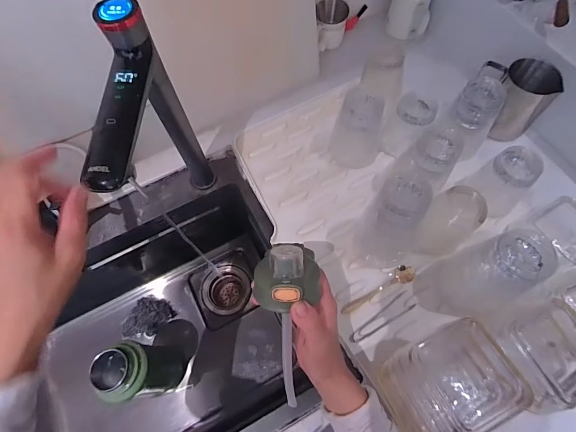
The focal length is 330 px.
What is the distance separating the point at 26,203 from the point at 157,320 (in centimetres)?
50.4

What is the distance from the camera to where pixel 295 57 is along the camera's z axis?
2.011ft

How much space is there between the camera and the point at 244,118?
2.093ft

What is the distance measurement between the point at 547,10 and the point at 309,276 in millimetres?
616

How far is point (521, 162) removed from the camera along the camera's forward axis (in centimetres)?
48.6

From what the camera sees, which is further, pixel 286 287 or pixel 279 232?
pixel 279 232

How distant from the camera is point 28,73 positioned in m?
0.548

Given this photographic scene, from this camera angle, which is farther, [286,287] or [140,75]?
[140,75]

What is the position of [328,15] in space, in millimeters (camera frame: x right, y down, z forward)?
(82, -405, 670)

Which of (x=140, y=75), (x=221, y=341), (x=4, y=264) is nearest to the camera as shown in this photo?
(x=4, y=264)

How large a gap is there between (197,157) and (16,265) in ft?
1.073

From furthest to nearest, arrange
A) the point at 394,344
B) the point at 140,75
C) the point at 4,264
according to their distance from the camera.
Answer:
the point at 394,344, the point at 140,75, the point at 4,264

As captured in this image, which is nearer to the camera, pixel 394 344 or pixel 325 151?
pixel 394 344

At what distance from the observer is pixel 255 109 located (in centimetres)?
63.7

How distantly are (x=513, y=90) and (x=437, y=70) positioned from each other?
174 millimetres

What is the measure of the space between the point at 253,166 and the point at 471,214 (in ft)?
1.157

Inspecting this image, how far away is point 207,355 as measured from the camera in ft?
2.741

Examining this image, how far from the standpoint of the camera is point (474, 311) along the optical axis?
453mm

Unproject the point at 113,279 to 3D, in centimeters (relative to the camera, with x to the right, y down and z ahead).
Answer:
(-41.4, 15.1, 78.5)

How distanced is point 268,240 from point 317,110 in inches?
10.75

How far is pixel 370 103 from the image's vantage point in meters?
0.505

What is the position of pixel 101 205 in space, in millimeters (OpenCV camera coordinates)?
(-327, -19, 581)

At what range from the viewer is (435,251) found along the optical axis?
51.6cm
